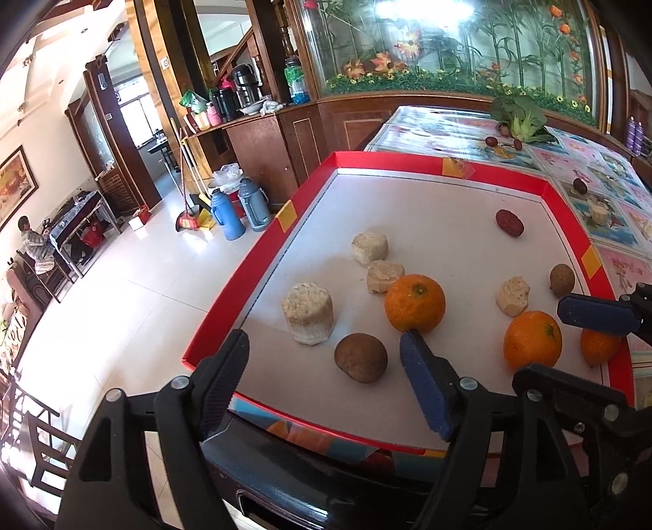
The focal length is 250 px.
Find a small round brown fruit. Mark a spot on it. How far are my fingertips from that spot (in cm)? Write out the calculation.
Where the fingertips would meet: pixel (322, 334), depth ≈ 13.1 cm
Small round brown fruit: pixel (361, 356), depth ≈ 11.0 cm
Forward = object depth − fingertip depth = 11.0 − 13.1 = -2.1 cm
Right of the fingertips ≈ 1.8 cm
Down from the fingertips ≈ 0.5 cm
Distance = √(forward² + right² + down²) = √((-2.1)² + 1.8² + 0.5²) = 2.8 cm
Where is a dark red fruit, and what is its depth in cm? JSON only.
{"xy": [508, 221], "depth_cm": 16.5}
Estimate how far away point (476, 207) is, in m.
0.203
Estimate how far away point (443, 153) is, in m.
0.320
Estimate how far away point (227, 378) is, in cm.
8.4
